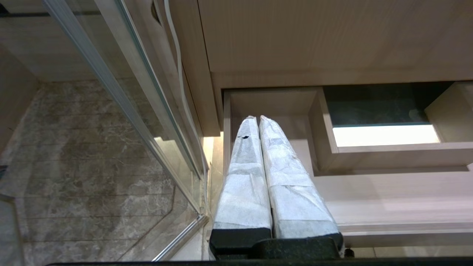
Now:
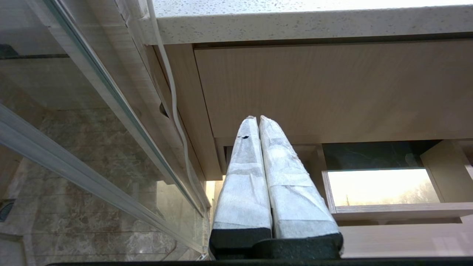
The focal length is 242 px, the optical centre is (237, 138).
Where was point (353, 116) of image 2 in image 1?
[356, 41]
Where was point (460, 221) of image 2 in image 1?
[467, 170]
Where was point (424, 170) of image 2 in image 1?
[430, 125]
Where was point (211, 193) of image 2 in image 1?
[209, 154]
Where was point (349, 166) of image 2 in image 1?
[352, 122]
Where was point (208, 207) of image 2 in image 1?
[207, 169]
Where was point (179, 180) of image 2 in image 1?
[174, 117]
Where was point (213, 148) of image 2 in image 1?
[210, 89]
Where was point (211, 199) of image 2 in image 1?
[209, 162]
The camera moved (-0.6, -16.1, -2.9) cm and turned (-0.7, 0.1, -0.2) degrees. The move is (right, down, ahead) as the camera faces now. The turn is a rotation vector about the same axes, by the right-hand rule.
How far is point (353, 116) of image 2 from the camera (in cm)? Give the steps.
Same point in image 1: (356, 41)
Lens distortion: small
Without the rotation = (356, 41) rotated by (0.7, -0.1, 0.2) degrees = (356, 38)
Shift in y = 38 − 116 = -78 px
Pixels from centre = 38 − 138 = -100 px
Depth = (focal length × move down − pixels from centre × move ahead) / shift = (242 × (-16.1) − (-100) × (-2.9)) / (-78) = (-3896.2 − 290) / (-78) = -4186.2 / (-78) = 53.7 cm
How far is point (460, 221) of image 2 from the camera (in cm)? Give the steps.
Same point in image 1: (467, 170)
Lens distortion: small
Without the rotation = (467, 170) rotated by (0.7, -0.1, 0.2) degrees = (466, 168)
Shift in y = 168 − 221 = -53 px
Pixels from centre = 168 − 138 = 30 px
Depth = (focal length × move down − pixels from centre × move ahead) / shift = (242 × (-16.1) − 30 × (-2.9)) / (-53) = (-3896.2 − (-87)) / (-53) = -3809.2 / (-53) = 71.9 cm
